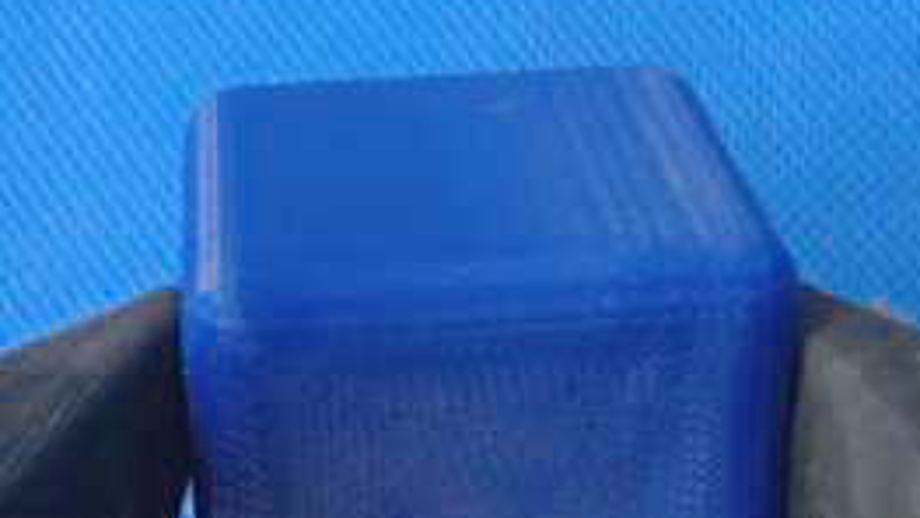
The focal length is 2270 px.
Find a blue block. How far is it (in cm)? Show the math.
Pixel: (491, 313)
Edge pixels: (194, 431), (787, 388)
Apparent span = √((787 − 194)² + (431 − 388)²) = 595 px
True span ≈ 3.6 cm
Depth = focal length × true span ÷ apparent span = 2270 × 3.6 ÷ 595 = 13.7 cm
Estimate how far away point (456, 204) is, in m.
0.144
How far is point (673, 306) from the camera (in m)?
0.134
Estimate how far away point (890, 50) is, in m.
0.220
